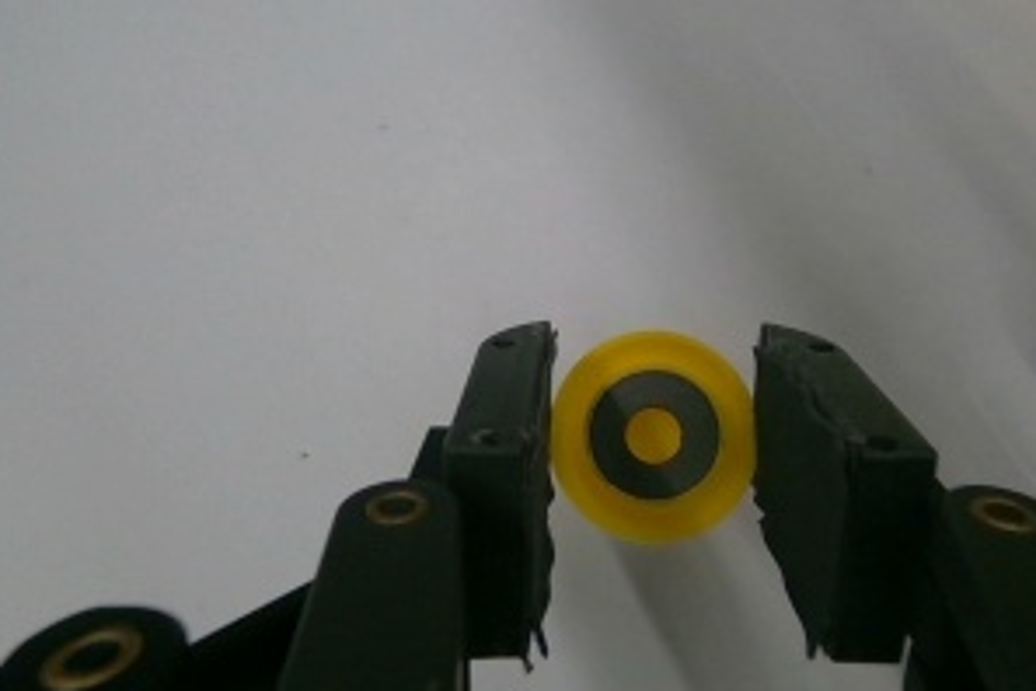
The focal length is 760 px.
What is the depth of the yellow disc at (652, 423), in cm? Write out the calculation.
Physical size ≈ 2.4 cm
Edge pixels: (652, 333), (652, 542)
Apparent size = 542 − 333 = 209 px
Distance from the camera = focal length × physical size ÷ apparent size = 760 × 2.4 ÷ 209 = 8.7 cm
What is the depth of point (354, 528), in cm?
6.4
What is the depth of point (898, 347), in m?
0.142
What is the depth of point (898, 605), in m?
0.070
